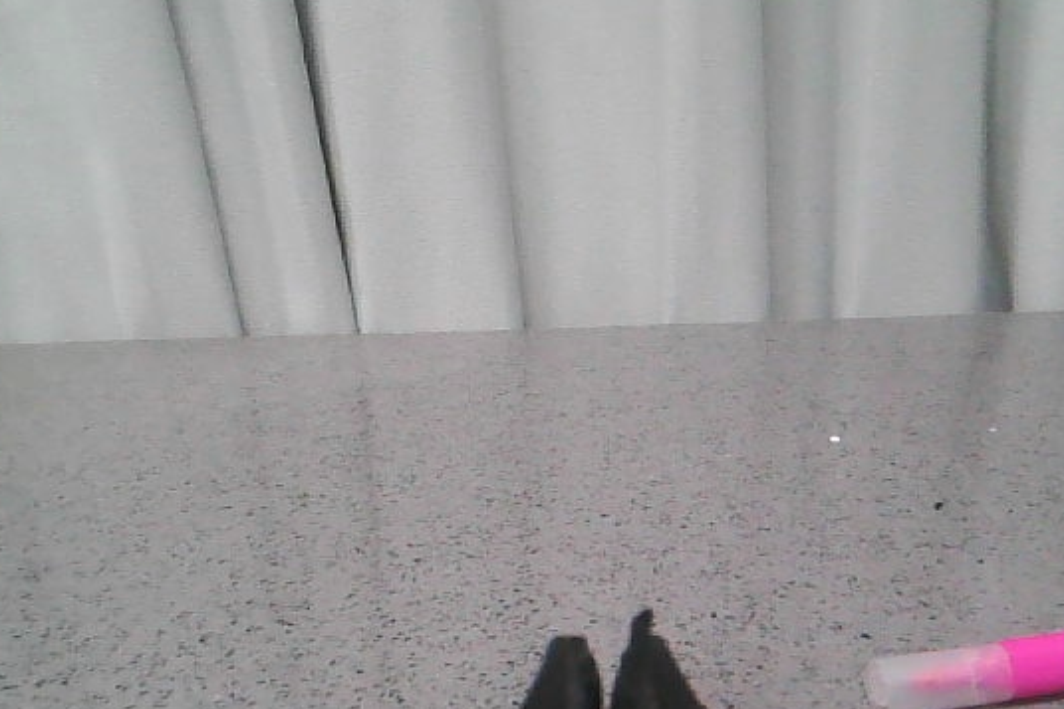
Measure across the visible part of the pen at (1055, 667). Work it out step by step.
Physical size ≈ 1.6 cm
Edges: (1051, 634), (1059, 695)
Size in pixels = √((1059 - 1051)² + (695 - 634)²) = 62 px
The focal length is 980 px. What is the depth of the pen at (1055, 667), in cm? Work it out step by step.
Depth = focal length · physical size / size in pixels = 980 · 1.6 / 62 = 25.3 cm
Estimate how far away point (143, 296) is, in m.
0.626
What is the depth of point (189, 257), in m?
0.619
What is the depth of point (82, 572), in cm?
35.4
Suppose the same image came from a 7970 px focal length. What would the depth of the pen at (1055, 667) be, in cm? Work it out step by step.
Depth = focal length · physical size / size in pixels = 7970 · 1.6 / 62 = 205.7 cm
